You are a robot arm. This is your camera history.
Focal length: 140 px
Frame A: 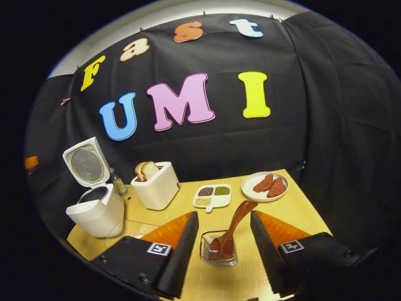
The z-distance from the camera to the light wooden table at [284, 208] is 13.5 inches.
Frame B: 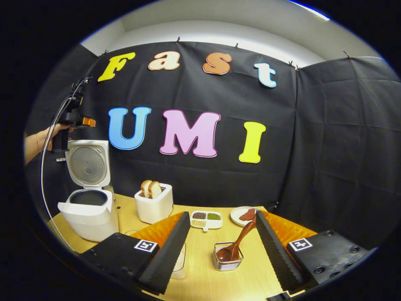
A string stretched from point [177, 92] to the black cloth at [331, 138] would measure 41.6 inches.
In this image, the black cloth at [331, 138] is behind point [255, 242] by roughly 5.4 inches.
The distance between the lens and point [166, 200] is 23.9 inches.
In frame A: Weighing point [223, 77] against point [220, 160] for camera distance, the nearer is point [223, 77].
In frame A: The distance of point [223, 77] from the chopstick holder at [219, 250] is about 31.5 inches.
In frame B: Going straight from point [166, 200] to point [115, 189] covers 21.5 inches.
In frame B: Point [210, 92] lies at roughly 32.2 inches from the camera.
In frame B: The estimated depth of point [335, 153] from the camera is 19.1 inches.
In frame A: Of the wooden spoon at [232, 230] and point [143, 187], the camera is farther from point [143, 187].
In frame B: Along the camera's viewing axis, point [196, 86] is 31.7 inches out.
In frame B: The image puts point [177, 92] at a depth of 32.1 inches.
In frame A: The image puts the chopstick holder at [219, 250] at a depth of 8.0 inches.
